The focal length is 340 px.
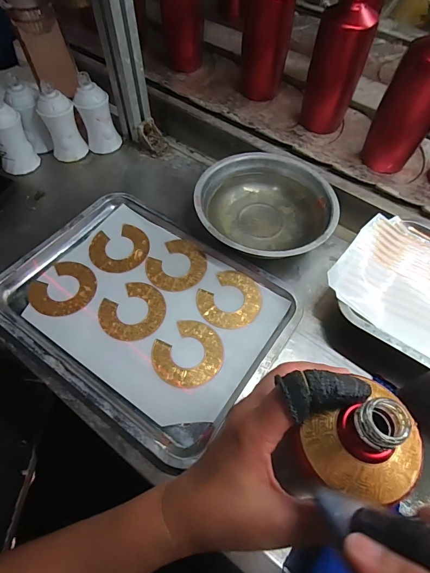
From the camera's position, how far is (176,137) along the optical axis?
688mm

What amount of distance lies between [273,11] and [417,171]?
351 millimetres

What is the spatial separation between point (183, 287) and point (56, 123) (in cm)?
36.0

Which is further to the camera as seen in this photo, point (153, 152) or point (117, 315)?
point (153, 152)

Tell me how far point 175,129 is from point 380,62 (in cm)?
48.1

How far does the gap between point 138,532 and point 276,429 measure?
0.123m

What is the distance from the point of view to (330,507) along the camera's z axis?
177mm

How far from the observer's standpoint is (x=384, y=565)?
13.9cm

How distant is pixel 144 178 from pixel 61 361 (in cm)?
34.7

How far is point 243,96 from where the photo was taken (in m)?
0.682

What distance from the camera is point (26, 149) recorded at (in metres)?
0.579

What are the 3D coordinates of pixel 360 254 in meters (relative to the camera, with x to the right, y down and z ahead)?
(0.183, -0.041, 0.431)

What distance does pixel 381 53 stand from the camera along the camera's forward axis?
0.792m

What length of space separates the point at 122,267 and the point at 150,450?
24.6 cm

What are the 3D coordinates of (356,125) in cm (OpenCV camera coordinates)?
(26.4, -30.1, 63.8)

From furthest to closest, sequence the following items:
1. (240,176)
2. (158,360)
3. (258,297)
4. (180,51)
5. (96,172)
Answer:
1. (180,51)
2. (96,172)
3. (240,176)
4. (258,297)
5. (158,360)

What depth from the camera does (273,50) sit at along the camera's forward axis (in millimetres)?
597

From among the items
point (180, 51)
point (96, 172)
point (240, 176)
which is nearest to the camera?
point (240, 176)

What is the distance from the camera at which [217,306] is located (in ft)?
1.466

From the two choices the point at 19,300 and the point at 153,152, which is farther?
the point at 153,152

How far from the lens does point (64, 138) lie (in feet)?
1.897

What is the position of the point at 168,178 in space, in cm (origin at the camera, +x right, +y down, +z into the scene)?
(-8.0, -18.7, 59.3)

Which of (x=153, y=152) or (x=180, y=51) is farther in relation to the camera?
(x=180, y=51)
